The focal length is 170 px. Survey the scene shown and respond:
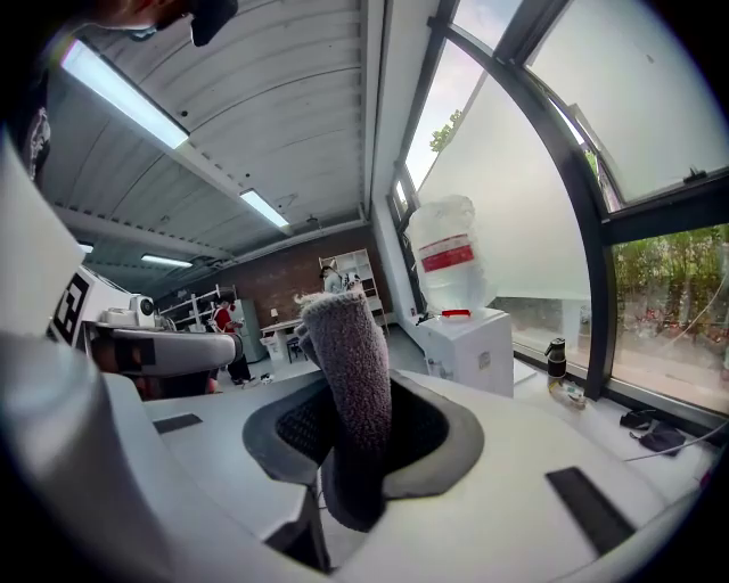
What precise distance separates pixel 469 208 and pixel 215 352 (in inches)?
30.27

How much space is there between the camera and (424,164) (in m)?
1.560

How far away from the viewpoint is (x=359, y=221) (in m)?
3.736

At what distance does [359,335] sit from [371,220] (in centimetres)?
385.5

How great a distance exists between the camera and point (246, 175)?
5.782 ft

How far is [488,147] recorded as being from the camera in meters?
0.700

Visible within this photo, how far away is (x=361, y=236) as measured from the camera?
12.495ft

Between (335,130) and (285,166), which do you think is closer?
(335,130)

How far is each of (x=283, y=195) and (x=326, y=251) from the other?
1565 mm

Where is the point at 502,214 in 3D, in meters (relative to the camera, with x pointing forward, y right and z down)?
(0.809, 0.797, -0.435)

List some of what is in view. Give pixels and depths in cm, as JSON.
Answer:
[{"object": "grey cloth", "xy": [349, 353], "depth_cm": 7.1}, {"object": "dispenser", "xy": [472, 349], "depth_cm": 53.5}]

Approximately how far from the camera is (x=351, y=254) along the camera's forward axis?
3713 mm

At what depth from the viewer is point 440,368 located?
664mm

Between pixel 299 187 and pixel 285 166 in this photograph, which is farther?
pixel 299 187

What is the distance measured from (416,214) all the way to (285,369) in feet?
10.683

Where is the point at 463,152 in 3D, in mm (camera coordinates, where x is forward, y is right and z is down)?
(919, 670, -952)

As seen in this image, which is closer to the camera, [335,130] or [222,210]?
[335,130]

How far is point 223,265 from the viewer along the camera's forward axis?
3767 mm
